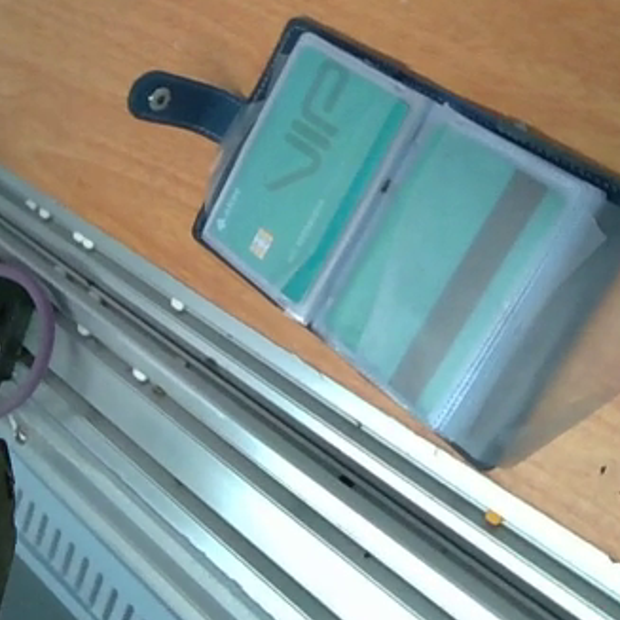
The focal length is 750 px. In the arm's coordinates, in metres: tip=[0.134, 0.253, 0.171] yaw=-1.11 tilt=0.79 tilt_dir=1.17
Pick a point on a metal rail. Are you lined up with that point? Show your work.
Metal rail: pixel (281, 416)
Where the gripper would land if lowered straight down: (607, 380)
Error right in the picture ~ -0.136 m
Error up in the picture ~ -0.024 m
Picture right, in the arm's axes = (cos(yaw), sin(yaw)) = (cos(-1.11), sin(-1.11)) = (0.445, -0.896)
Picture up, in the arm's axes = (-sin(yaw), cos(yaw)) = (0.896, 0.445)
Move = error right * picture right + error up * picture up = -0.136 * (0.445, -0.896) + (-0.024) * (0.896, 0.445) = (-0.082, 0.111) m
Goal = tip + move = (0.134, 0.253) + (-0.082, 0.111) = (0.052, 0.364) m
Length of the move = sqrt((-0.082)**2 + 0.111**2) = 0.138 m
Lined up (within 0.02 m)? 0.138 >= 0.02, so no
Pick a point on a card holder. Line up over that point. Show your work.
Card holder: pixel (547, 340)
Where the gripper would land if lowered straight down: (607, 380)
Error right in the picture ~ -0.014 m
Error up in the picture ~ 0.012 m
Picture right, in the arm's axes = (cos(yaw), sin(yaw)) = (cos(-1.11), sin(-1.11)) = (0.445, -0.896)
Picture up, in the arm's axes = (-sin(yaw), cos(yaw)) = (0.896, 0.445)
Move = error right * picture right + error up * picture up = -0.014 * (0.445, -0.896) + 0.012 * (0.896, 0.445) = (0.005, 0.018) m
Goal = tip + move = (0.134, 0.253) + (0.005, 0.018) = (0.139, 0.271) m
Length of the move = sqrt(0.005**2 + 0.018**2) = 0.019 m
Already lined up (within 0.02 m)? 0.019 < 0.02, so yes
